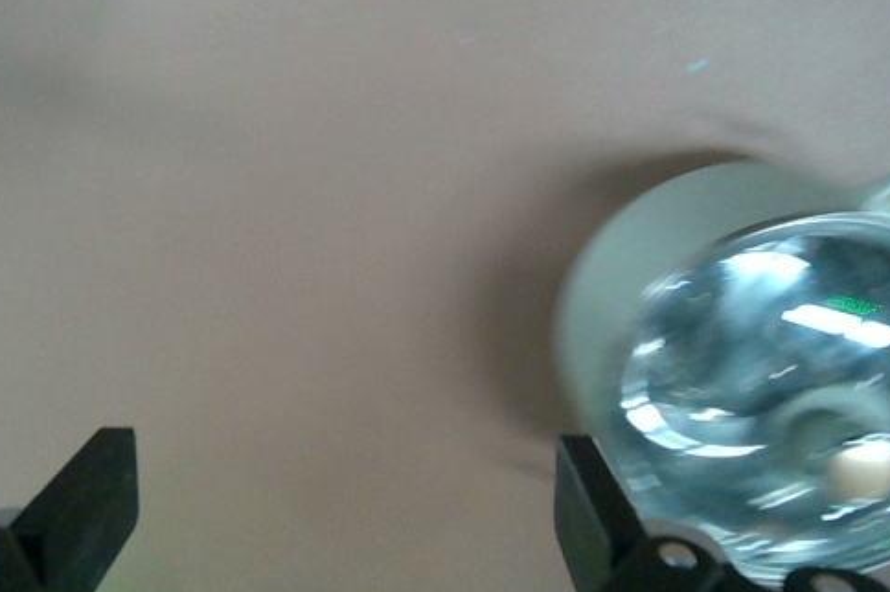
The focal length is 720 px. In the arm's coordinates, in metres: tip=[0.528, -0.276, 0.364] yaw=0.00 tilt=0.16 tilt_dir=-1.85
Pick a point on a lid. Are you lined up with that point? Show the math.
Lid: pixel (797, 420)
Where the gripper would land: (400, 165)
Offset right in the picture ≈ 0.219 m
Offset up in the picture ≈ -0.109 m
Picture right, in the arm's axes = (cos(yaw), sin(yaw)) = (cos(0.00), sin(0.00)) = (1.000, 0.000)
Picture up, in the arm's axes = (-sin(yaw), cos(yaw)) = (0.000, 1.000)
Move = offset right * picture right + offset up * picture up = 0.219 * (1.000, 0.000) + (-0.109) * (0.000, 1.000) = (0.219, -0.109) m
Goal = tip + move = (0.528, -0.276) + (0.219, -0.109) = (0.747, -0.385) m
Length of the move = sqrt(0.219^2 + (-0.109)^2) = 0.245 m
Lined up (within 0.02 m)? 0.245 >= 0.02, so no
